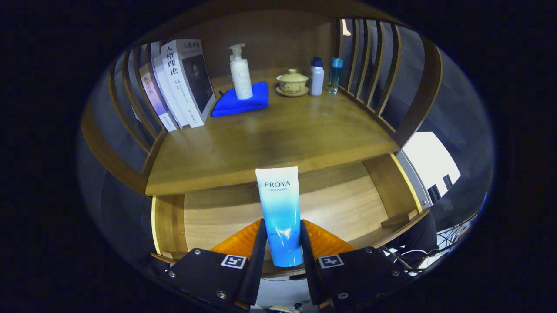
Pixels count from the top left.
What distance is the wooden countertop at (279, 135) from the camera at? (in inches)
10.0 inches
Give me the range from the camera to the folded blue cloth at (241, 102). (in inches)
11.6 inches
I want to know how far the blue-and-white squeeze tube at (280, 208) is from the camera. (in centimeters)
12.7 centimeters
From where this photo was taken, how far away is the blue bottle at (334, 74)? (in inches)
12.2 inches
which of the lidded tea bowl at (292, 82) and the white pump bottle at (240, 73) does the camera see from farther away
the lidded tea bowl
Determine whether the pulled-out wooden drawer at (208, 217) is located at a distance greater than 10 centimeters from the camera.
yes
